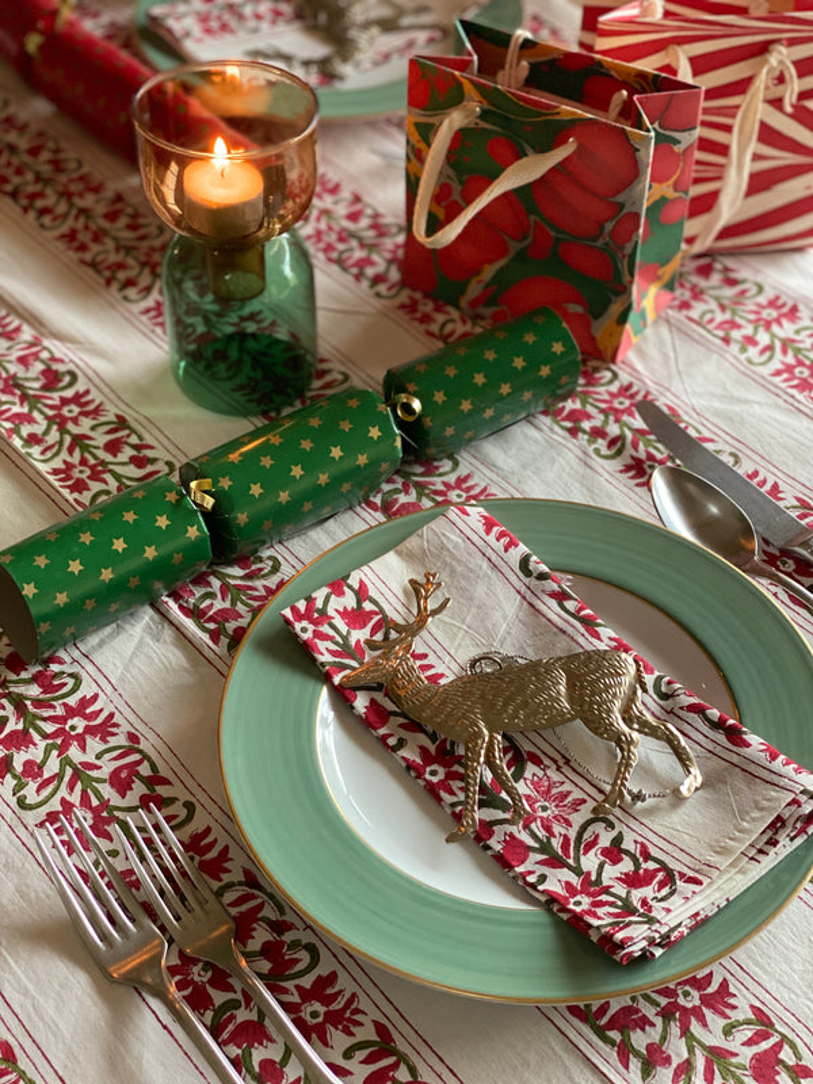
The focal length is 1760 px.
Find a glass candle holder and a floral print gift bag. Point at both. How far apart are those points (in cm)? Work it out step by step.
Glass candle holder: pixel (233, 226), depth ≈ 87.8 cm
Floral print gift bag: pixel (549, 184), depth ≈ 93.9 cm
Offset in the image plane ≈ 16.6 cm
Depth offset = 93.9 − 87.8 = 6.1 cm
Distance = √(offset in the image plane² + depth offset²) = √(16.6² + 6.1²) = 17.7 cm
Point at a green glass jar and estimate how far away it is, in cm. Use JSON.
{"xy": [241, 323], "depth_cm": 95.1}
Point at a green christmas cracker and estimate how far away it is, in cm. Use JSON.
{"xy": [294, 472], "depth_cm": 86.0}
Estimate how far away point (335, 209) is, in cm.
109.3
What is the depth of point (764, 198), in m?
1.029
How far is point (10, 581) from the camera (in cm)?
81.6
